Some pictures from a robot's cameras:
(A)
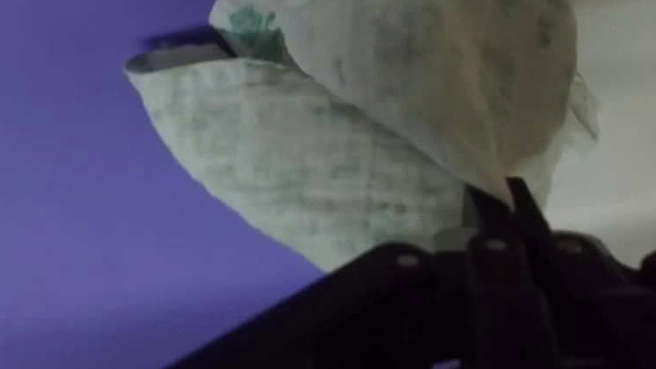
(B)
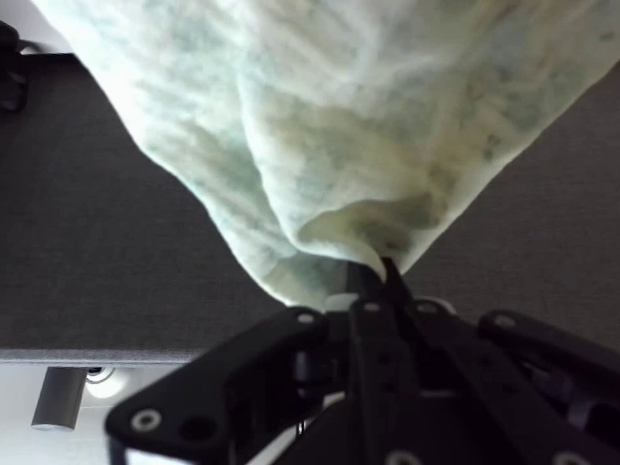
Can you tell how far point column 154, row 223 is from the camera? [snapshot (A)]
The depth is 28.3 cm.
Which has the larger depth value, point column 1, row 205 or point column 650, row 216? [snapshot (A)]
Point column 650, row 216, it's more distant.
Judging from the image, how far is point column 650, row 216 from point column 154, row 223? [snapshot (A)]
Just about 24.1 cm.
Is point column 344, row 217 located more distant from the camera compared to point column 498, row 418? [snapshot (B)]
Yep.
